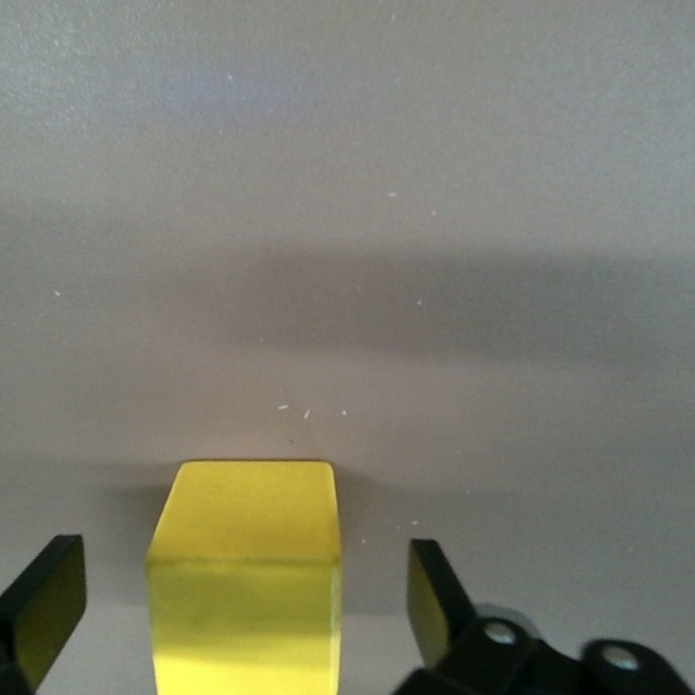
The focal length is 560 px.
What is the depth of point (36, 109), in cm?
15.0
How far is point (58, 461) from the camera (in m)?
0.183
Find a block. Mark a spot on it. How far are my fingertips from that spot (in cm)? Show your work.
Where the fingertips would meet: pixel (251, 553), depth ≈ 16.4 cm
Block: pixel (245, 561), depth ≈ 13.6 cm
Ahead = object depth - fingertip depth = 13.6 - 16.4 = -2.8 cm
Right of the fingertips ≈ 0.0 cm
Down from the fingertips ≈ -0.8 cm
Total distance = sqrt(ahead^2 + right^2 + down^2) = sqrt((-2.8)^2 + 0.0^2 + (-0.8)^2) = 2.9 cm
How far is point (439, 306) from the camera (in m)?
0.166
